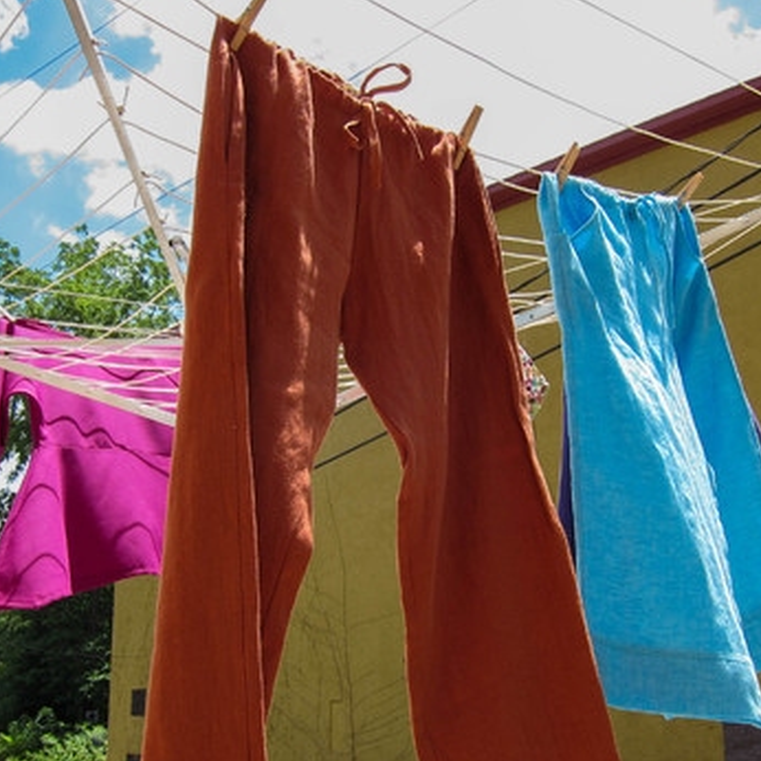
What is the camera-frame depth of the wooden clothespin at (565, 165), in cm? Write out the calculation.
Edge pixels: (578, 144), (557, 185)
Physical size across the line of sight ≈ 12.6 cm
Apparent size = √((578 - 557)² + (185 - 144)²) = 46 px
Focal length ≈ 960 px
Depth = focal length × physical size / apparent size = 960 × 12.6 / 46 = 263.0 cm
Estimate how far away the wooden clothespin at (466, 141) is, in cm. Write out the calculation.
Edge pixels: (481, 105), (455, 169)
Physical size across the line of sight ≈ 15.9 cm
Apparent size = √((481 - 455)² + (169 - 105)²) = 69 px
Depth = focal length × physical size / apparent size = 960 × 15.9 / 69 = 221.2 cm
